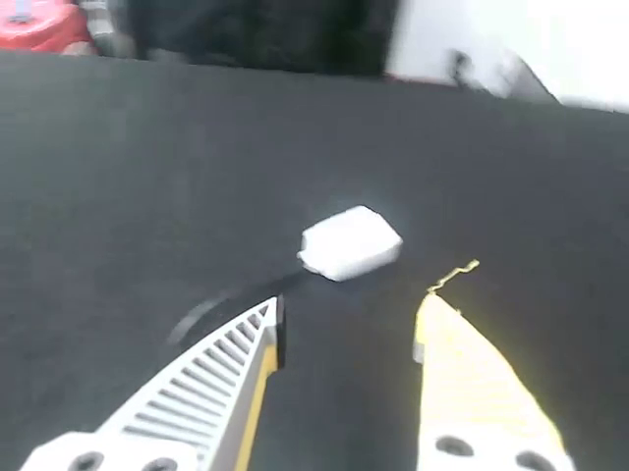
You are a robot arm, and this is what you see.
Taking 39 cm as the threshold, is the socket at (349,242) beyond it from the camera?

no

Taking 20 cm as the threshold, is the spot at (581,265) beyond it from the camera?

yes

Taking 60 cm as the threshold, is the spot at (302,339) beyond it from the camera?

no

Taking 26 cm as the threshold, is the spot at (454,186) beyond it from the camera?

yes

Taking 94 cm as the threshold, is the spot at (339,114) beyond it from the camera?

no

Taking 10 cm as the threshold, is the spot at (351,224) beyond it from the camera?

yes

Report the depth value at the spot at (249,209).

31.5 cm

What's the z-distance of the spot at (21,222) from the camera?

28.7 cm

